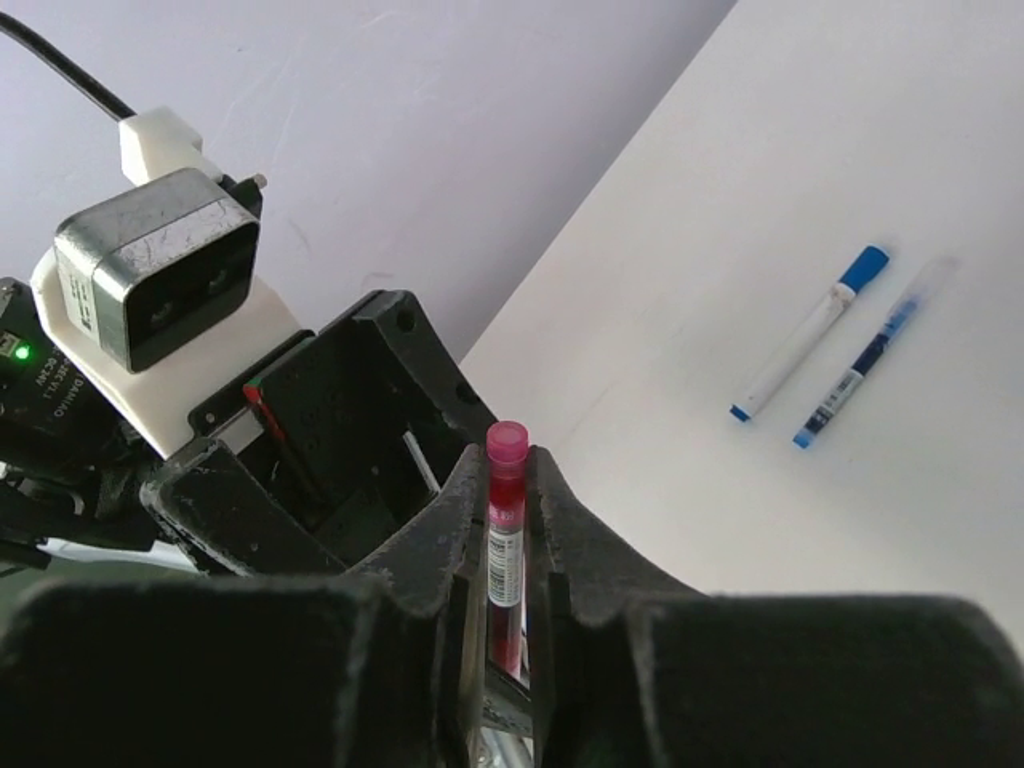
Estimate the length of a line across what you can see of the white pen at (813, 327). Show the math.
Physical size ≈ 14.5 cm
Edges: (736, 417), (880, 250)
Size in pixels = √((880 − 736)² + (417 − 250)²) = 221 px
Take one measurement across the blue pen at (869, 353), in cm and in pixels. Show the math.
Physical size ≈ 14.9 cm
Edges: (797, 445), (947, 257)
Size in pixels = √((947 − 797)² + (445 − 257)²) = 241 px
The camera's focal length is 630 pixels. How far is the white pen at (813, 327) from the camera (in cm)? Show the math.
Distance from the camera = focal length × physical size / size in pixels = 630 × 14.5 / 221 = 41.3 cm
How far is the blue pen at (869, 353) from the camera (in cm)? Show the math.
Distance from the camera = focal length × physical size / size in pixels = 630 × 14.9 / 241 = 39.0 cm
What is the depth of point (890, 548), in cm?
33.9
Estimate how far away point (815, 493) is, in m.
0.381
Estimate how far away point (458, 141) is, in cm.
68.5
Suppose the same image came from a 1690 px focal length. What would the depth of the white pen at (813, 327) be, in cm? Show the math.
Distance from the camera = focal length × physical size / size in pixels = 1690 × 14.5 / 221 = 110.9 cm
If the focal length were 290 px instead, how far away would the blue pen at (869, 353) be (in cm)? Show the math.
Distance from the camera = focal length × physical size / size in pixels = 290 × 14.9 / 241 = 17.9 cm
